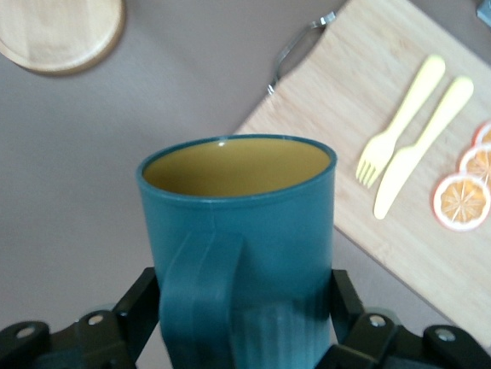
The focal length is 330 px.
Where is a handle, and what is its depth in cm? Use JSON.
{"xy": [199, 279], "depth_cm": 8.9}
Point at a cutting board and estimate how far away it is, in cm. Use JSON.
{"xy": [343, 95], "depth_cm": 33.8}
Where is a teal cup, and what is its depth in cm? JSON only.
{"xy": [239, 210], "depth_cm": 9.9}
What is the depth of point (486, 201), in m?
0.33
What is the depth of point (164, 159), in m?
0.14
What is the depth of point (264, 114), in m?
0.33
